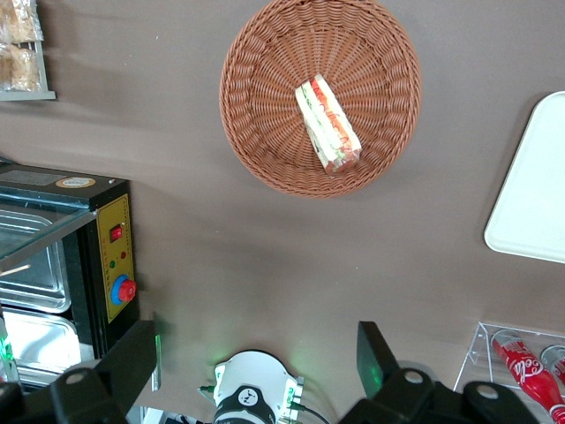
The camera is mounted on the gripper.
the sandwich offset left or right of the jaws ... 3 inches to the right
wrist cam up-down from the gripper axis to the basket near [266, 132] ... 5 inches up
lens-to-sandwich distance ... 18 inches
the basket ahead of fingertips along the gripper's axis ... 17 inches
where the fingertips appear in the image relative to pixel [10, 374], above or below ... above
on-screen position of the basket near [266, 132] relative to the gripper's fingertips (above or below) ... above
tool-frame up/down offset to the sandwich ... 5 inches up
